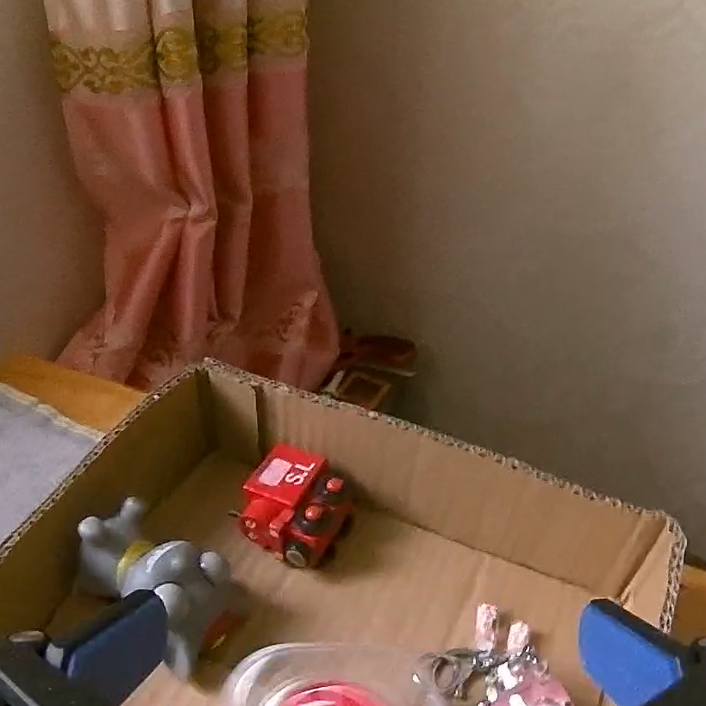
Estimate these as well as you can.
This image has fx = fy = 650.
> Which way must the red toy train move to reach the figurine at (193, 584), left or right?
Left
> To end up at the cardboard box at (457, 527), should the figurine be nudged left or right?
Right
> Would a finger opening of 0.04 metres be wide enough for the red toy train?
Nope
